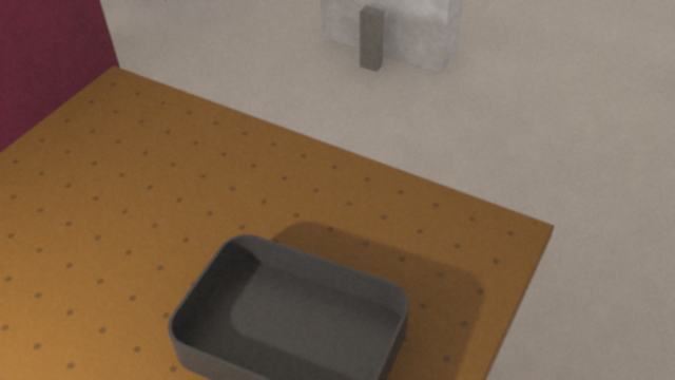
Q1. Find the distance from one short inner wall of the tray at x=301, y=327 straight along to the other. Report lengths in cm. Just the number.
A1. 22.6

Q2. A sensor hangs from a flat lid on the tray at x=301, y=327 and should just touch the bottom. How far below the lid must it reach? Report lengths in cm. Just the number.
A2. 4.6

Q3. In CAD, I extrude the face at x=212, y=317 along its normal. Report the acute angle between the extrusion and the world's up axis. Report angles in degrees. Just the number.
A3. 0

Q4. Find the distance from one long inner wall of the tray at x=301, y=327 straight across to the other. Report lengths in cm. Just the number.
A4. 15.7

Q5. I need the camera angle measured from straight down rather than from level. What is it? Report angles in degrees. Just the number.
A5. 44

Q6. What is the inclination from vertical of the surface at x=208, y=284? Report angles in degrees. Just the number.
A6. 0

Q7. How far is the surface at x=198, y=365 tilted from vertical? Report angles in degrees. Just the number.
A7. 0

